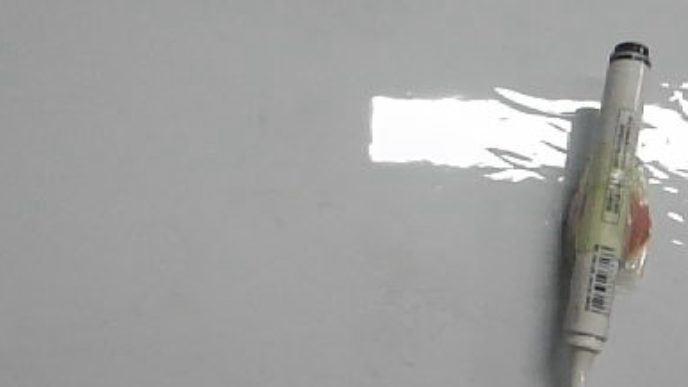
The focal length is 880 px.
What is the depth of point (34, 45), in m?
0.33
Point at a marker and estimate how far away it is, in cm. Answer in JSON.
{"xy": [599, 207], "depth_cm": 30.7}
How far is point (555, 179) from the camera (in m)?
0.34
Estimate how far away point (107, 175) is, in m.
0.32
